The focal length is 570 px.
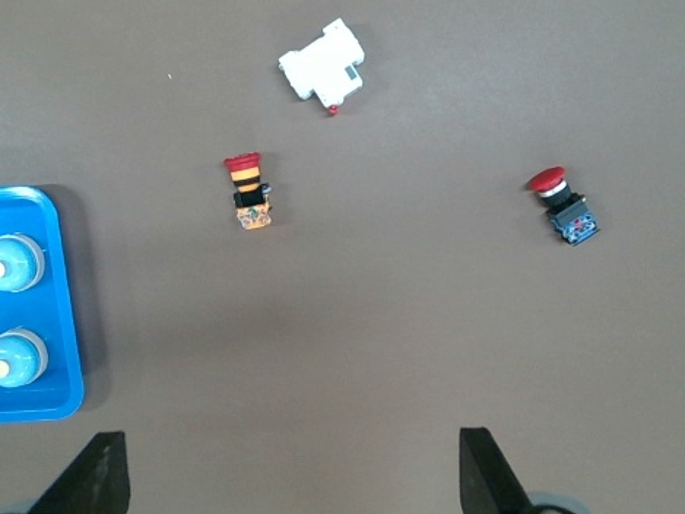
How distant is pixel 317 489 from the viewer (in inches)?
26.53

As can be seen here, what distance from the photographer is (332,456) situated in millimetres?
665

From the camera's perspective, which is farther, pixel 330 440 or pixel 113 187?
pixel 330 440

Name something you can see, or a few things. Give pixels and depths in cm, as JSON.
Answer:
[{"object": "bells", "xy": [13, 265], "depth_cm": 58.9}]

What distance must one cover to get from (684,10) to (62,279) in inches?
27.61

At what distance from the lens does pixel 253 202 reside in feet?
1.91

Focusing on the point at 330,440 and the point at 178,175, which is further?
the point at 330,440

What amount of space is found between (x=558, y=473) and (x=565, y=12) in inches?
20.03

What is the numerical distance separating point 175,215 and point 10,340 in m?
0.23

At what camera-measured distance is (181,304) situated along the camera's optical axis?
633 mm

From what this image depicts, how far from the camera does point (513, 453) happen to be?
660mm

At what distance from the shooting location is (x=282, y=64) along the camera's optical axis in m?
0.55

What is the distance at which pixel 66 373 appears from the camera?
0.65m

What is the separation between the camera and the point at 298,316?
63.3 centimetres

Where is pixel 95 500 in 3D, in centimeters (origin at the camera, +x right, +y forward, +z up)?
(-5.7, 13.0, -5.6)

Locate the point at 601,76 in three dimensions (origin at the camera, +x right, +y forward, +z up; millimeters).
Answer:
(266, 577, 186)

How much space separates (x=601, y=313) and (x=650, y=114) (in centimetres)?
21.7
